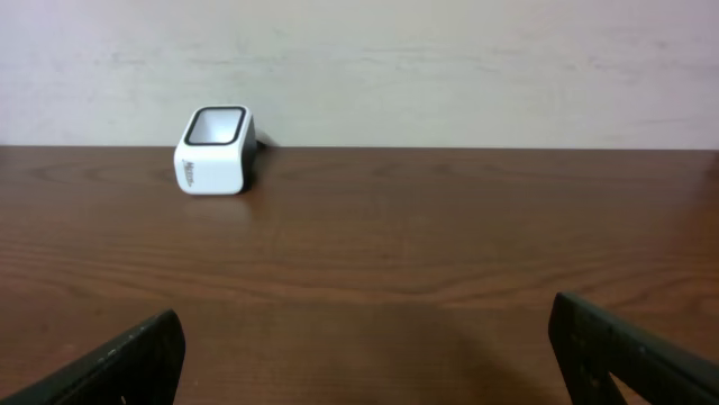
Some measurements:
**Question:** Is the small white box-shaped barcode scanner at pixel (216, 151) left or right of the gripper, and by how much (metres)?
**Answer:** left 0.181m

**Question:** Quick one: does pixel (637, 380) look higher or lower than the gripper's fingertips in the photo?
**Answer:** lower

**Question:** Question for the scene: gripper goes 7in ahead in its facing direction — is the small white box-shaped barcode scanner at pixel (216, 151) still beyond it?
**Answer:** yep

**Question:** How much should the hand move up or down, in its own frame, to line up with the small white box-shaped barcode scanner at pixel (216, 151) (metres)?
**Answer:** down 0.064m

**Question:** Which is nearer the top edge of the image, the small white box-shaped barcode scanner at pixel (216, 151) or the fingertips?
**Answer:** the small white box-shaped barcode scanner at pixel (216, 151)

